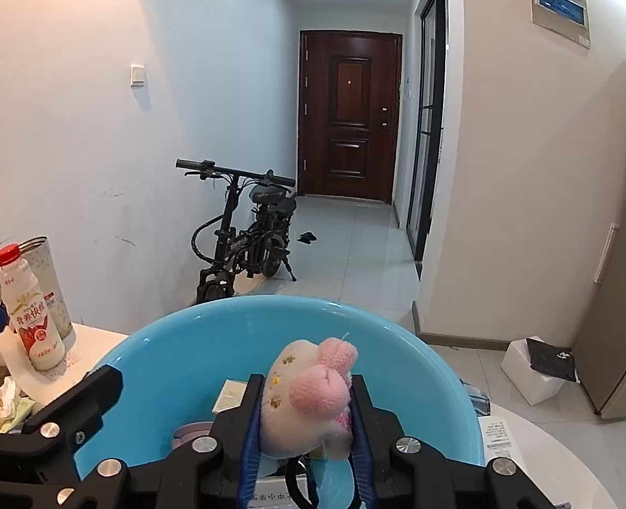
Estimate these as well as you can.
How distant is the surface at (379, 368) from the surface at (566, 344) in metres? A rough figure will do. Answer in JSON.
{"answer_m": 1.8}

Quick one: the surface at (349, 166) nearer the lens than the surface at (566, 344)? Answer in JSON.
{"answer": false}

What's nearer the camera in this picture, the surface at (215, 99) or the surface at (346, 187)? Answer in JSON.
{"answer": "surface at (215, 99)"}

Find the difference in distance from the camera, the surface at (407, 72) versus the surface at (539, 242). Use metres. A rough figure will do. Answer in JSON.
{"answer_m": 1.7}

What depth does the camera see the surface at (379, 368) at in metres? A rough figure will do. Answer in JSON.
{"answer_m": 0.3}

Estimate the true distance between the surface at (215, 99) and the surface at (407, 72). Use metres. A rough figure will do. Answer in JSON.
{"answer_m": 2.2}

